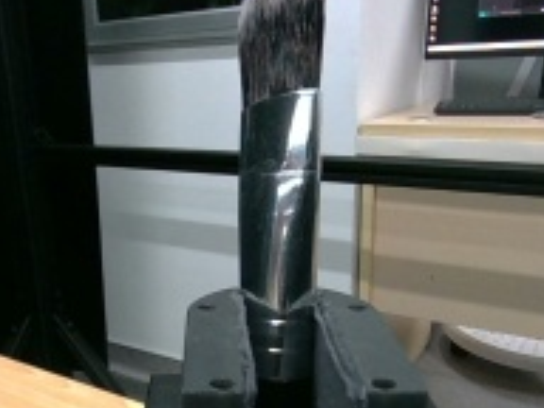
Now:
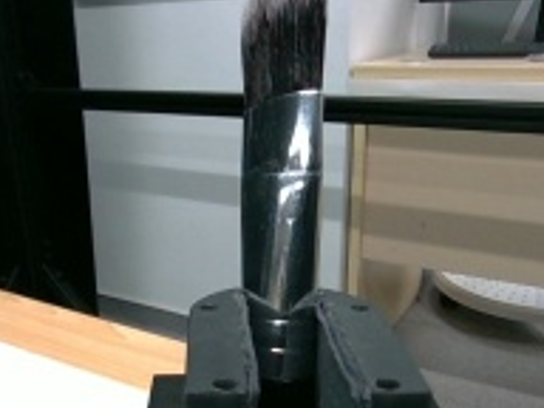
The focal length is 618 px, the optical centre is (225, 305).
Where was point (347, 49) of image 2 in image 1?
[354, 108]
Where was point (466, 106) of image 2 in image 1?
[473, 168]
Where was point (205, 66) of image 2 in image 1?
[213, 126]
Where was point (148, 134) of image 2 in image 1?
[159, 188]
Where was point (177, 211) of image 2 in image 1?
[187, 261]
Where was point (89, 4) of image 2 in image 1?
[103, 63]
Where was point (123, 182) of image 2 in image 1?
[134, 233]
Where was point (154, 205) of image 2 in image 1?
[165, 255]
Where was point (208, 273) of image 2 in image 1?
hidden
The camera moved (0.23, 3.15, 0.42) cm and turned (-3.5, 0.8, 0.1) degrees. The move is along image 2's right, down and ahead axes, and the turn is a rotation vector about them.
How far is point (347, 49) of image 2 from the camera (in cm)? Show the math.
Same point in image 1: (354, 108)
Lens distortion: small
With the camera's turn undone = (354, 108) rotated by (3.5, -0.8, -0.1) degrees = (347, 66)
Disparity in y = 66 - 49 = 17 px
Pixels from centre = 66 - 305 = -239 px
Depth = (focal length * move down - pixels from centre * move ahead) / disparity = (618 * 3.15 - (-239) * 0.42) / 17 = (1946.7 - (-100.38)) / 17 = 2047.08 / 17 = 120.4 cm
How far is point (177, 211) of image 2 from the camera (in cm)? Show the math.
Same point in image 1: (187, 261)
Lens distortion: small
With the camera's turn undone = (187, 261) rotated by (3.5, -0.8, -0.1) degrees = (178, 223)
Disparity in y = 223 - 211 = 12 px
Pixels from centre = 223 - 305 = -82 px
Depth = (focal length * move down - pixels from centre * move ahead) / disparity = (618 * 3.15 - (-82) * 0.42) / 12 = (1946.7 - (-34.44)) / 12 = 1981.14 / 12 = 165.1 cm
